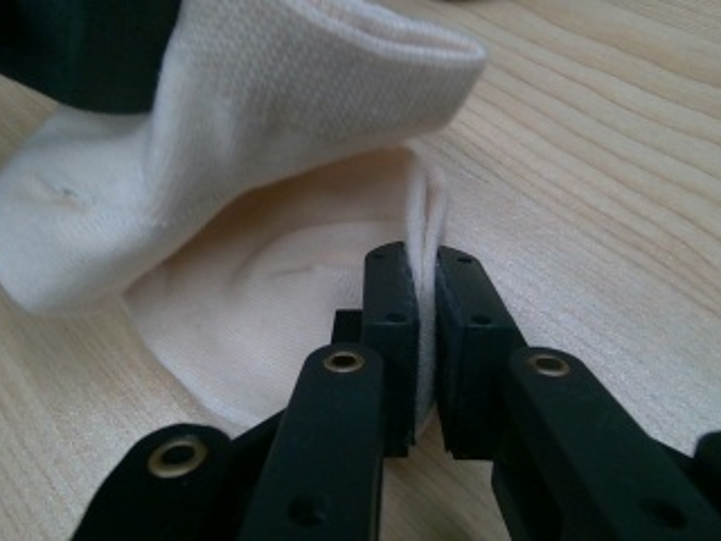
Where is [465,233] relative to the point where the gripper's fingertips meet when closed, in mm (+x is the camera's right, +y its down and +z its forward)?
(13, -16, 9)

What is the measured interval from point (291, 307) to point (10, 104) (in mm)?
143

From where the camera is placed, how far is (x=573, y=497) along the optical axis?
0.05 m

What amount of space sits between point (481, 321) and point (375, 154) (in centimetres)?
6.9

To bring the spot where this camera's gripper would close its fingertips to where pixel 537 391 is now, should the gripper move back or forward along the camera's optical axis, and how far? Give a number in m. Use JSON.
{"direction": "back", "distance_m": 0.049}

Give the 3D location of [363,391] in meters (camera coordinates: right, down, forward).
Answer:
(0.001, 0.015, 0.062)

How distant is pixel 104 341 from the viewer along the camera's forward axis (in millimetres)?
122

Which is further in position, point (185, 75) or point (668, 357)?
point (668, 357)

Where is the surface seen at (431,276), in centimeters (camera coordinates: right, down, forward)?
(1.4, 0.1, 9.7)

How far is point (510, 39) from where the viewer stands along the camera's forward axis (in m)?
0.16

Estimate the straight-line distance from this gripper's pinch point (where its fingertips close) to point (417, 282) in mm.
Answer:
17

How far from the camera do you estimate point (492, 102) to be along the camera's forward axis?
0.470ft

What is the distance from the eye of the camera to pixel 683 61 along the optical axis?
0.14m

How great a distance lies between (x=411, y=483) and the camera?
0.317 ft

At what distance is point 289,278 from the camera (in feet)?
0.37

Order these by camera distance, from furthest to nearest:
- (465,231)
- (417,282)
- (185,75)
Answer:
(465,231) → (417,282) → (185,75)

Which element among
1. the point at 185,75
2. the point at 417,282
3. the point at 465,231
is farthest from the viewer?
the point at 465,231

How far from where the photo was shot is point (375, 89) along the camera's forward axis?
0.08 meters

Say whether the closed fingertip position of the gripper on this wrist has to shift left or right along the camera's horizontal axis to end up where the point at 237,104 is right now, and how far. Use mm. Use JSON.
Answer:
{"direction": "left", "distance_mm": 32}

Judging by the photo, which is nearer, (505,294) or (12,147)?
(505,294)

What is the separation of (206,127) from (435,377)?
0.06 metres

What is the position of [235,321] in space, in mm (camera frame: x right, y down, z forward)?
(-27, 11, 108)

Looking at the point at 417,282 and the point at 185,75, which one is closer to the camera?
the point at 185,75

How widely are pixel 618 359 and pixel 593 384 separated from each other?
4.5 centimetres

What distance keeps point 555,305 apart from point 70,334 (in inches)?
4.65

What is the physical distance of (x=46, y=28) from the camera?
0.218 ft

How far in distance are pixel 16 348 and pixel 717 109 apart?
196 mm
